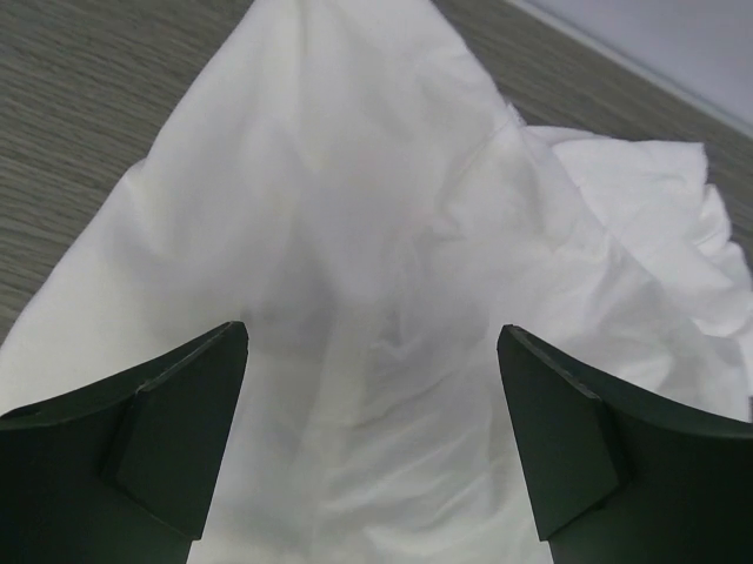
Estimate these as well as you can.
Question: What forward advance puts the fingertips level with the cloth seen at column 344, row 193 in m?
Answer: 0.045 meters

Question: Looking at the image, how far left or right of the fingertips is the cloth seen at column 344, row 193 in m?
Answer: left by 0.009 meters

